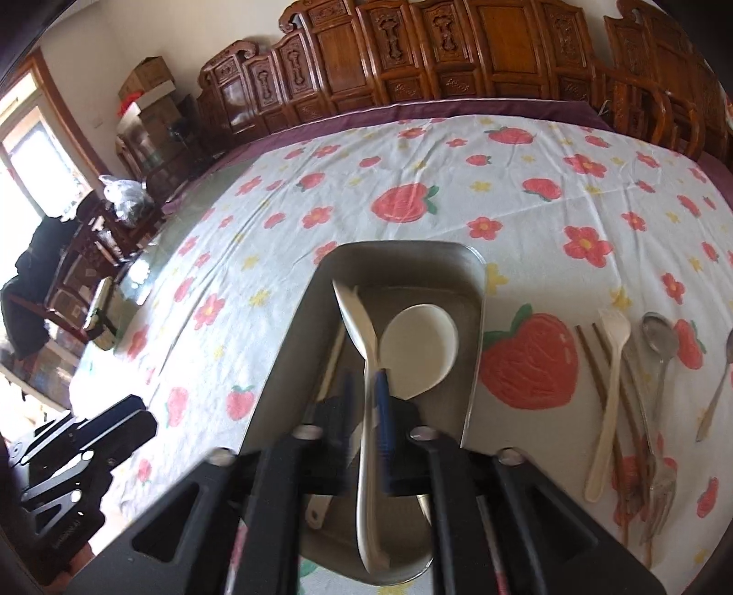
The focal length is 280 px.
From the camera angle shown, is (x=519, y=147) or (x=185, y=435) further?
(x=519, y=147)

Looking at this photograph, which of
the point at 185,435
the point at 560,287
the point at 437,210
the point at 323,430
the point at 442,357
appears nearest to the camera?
the point at 323,430

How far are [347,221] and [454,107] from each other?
78.6 cm

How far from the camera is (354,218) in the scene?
326mm

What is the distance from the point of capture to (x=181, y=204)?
27.19 inches

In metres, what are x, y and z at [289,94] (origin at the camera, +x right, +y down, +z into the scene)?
(-0.374, -1.062, 1.058)

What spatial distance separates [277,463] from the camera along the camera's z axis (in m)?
0.062

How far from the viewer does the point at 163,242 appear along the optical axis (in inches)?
22.01

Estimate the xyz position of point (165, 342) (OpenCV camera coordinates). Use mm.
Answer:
(-275, 46, 317)

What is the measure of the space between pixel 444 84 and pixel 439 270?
3.550ft

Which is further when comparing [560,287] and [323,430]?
[560,287]

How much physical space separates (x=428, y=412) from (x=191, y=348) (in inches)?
10.88

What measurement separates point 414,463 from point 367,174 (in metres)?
0.396

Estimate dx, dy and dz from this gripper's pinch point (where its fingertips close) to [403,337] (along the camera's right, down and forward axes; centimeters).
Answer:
(2.5, -1.7, 5.9)

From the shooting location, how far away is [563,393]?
5.93 inches

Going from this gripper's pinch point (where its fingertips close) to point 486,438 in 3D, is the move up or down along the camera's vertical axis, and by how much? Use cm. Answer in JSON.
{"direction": "down", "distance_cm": 4.6}

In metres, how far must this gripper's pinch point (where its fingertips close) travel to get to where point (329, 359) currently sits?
0.097

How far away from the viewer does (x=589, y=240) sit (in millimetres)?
206

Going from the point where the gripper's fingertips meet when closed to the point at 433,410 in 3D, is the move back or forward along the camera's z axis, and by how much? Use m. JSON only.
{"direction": "forward", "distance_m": 0.048}

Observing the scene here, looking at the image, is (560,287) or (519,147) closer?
(560,287)

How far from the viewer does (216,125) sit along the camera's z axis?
4.318ft

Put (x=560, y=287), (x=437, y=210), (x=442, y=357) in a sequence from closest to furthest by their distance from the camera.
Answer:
(x=442, y=357) < (x=560, y=287) < (x=437, y=210)

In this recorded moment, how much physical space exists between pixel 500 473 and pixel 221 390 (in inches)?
10.10

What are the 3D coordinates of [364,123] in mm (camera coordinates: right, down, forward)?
(-1, -662, 854)

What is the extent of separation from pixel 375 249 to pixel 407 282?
42 mm

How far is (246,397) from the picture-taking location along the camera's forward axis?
229mm

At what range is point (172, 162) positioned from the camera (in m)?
1.220
